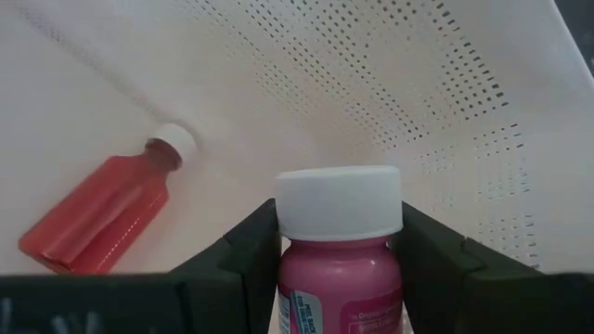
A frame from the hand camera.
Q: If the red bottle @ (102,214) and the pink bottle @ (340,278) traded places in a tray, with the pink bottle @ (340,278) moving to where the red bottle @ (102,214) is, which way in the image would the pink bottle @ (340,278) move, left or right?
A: left
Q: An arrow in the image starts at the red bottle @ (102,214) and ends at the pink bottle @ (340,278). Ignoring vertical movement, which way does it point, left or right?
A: right
